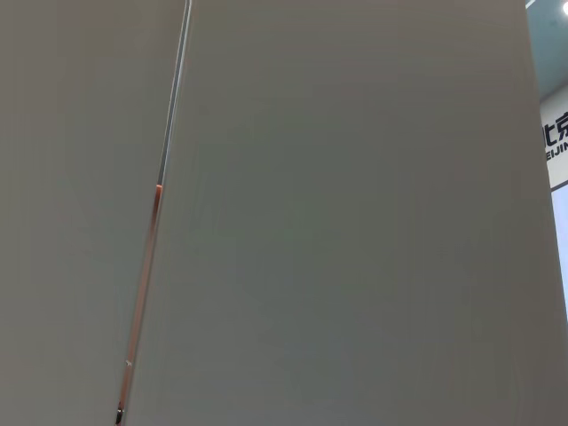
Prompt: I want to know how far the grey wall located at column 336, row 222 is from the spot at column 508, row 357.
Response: Close to 21.5 centimetres.

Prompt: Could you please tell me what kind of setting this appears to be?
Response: Indoors, close to plain grey panels

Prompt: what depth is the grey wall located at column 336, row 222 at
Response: I'd estimate 48.6 centimetres.

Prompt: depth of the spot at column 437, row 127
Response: Roughly 57.3 centimetres from the viewpoint.

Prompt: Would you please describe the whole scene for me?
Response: Smooth, plain grey panels fill most of the view, with a narrow, slightly slanted seam on the left that looks shiny near the top and reddish-brown lower down. Along the right edge, there is a glimpse of a brighter area with part of a white sign bearing dark lettering. No loose objects are plainly visible in front of the panels.

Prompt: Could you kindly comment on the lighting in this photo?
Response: The grey panels are dimly and fairly evenly lit, while the strip at the right edge is noticeably brighter.

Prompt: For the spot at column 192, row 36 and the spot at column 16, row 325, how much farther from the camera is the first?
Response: Roughly 12.3 centimetres farther from the camera.

